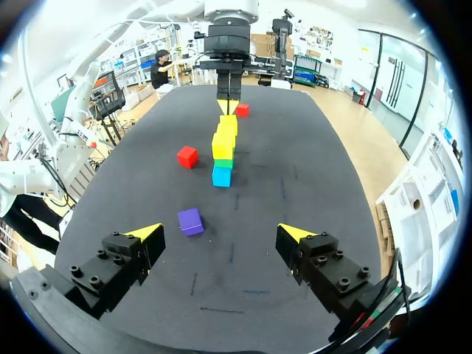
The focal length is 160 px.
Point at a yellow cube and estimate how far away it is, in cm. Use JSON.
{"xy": [222, 145], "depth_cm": 22.7}
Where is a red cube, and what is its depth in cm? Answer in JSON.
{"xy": [187, 156], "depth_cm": 29.8}
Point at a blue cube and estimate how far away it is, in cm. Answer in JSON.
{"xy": [222, 173], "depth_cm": 26.8}
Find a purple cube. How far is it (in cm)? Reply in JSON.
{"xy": [189, 217], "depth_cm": 21.2}
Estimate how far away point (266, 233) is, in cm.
22.0
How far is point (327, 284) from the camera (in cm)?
3.6
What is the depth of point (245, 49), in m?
0.175
